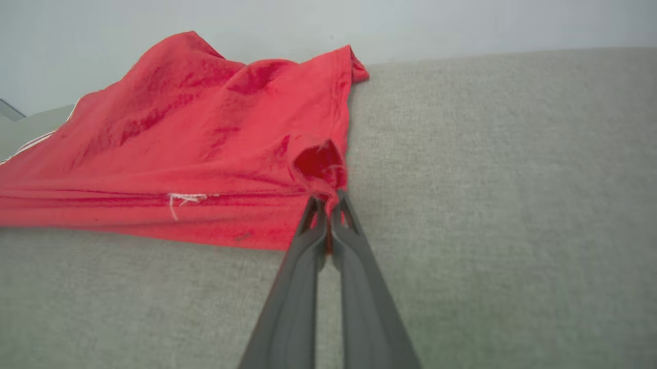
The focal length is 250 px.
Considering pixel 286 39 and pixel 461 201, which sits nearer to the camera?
pixel 461 201

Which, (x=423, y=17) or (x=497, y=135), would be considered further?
(x=423, y=17)

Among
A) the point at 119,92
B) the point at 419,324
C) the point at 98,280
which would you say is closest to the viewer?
the point at 419,324

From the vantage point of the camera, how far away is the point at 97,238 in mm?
175

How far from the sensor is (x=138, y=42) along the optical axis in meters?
0.45

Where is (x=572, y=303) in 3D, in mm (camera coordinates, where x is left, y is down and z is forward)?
(-110, 55, 106)

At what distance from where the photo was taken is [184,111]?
0.21 meters

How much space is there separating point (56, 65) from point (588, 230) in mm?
887

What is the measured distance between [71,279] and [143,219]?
0.07 meters

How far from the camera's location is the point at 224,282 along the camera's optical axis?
0.455 ft

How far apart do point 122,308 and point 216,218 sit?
0.250 feet

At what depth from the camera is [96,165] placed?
0.19m

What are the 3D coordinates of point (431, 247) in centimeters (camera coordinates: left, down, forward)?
(-5.5, 3.5, 13.1)

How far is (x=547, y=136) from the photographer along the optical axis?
163 mm

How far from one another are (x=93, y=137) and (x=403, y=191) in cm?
24.7

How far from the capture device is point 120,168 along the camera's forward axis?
0.18 m

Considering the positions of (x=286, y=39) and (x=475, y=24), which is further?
(x=286, y=39)

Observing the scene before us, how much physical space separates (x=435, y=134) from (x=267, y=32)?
1.149ft

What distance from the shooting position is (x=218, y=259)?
0.15 m

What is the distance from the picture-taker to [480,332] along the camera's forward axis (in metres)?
0.11

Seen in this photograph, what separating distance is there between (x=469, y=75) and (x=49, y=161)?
37.0 cm

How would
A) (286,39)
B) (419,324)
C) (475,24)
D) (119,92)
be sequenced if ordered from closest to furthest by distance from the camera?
1. (419,324)
2. (119,92)
3. (475,24)
4. (286,39)

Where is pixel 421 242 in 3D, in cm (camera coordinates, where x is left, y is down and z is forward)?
(-5.0, 3.3, 13.4)
